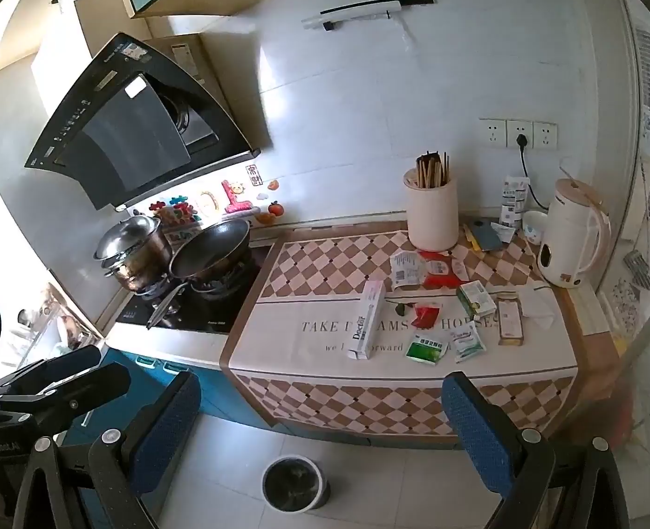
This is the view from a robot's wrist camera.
greater camera distance (pixel <247, 301>, pixel <474, 367>) = pixel <247, 301>
further back: pixel <263, 315> or pixel <300, 217> = pixel <300, 217>
camera-to-pixel <221, 140> distance (meters) = 0.78
viewer distance to pixel <150, 351> (meters) = 0.81
pixel <127, 335> camera range (meters) = 0.92
